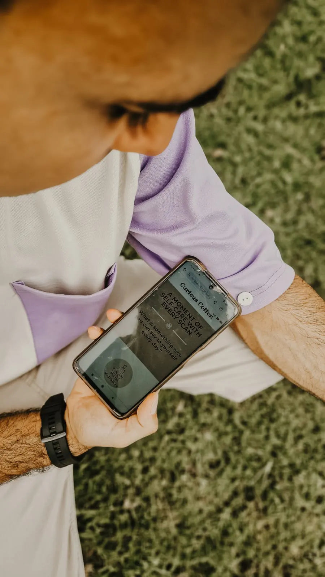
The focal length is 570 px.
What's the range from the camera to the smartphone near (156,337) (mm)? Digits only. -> 557
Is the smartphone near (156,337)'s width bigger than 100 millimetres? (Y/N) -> N
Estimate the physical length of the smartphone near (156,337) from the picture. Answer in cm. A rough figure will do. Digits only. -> 16
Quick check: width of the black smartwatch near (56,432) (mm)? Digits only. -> 26
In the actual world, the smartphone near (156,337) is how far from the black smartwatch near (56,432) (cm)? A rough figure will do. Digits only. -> 14
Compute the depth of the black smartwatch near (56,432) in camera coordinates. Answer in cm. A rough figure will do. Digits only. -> 58
